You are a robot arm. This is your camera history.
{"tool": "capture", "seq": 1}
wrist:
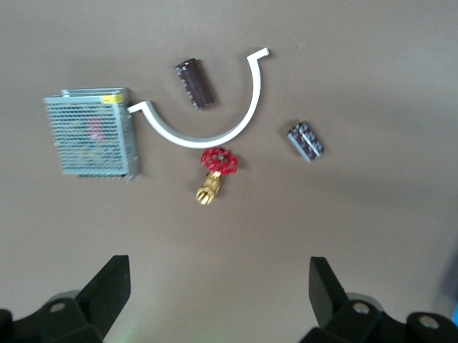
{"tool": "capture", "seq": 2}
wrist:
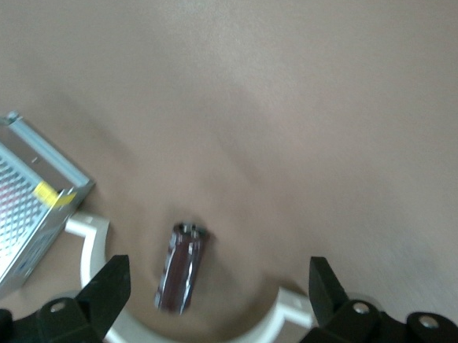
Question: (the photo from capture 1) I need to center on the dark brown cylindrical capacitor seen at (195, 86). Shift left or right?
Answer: Left

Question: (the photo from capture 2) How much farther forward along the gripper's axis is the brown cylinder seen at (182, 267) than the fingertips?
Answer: 6.2 centimetres

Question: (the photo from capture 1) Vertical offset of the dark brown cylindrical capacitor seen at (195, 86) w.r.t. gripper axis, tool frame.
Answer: 13.3 centimetres up

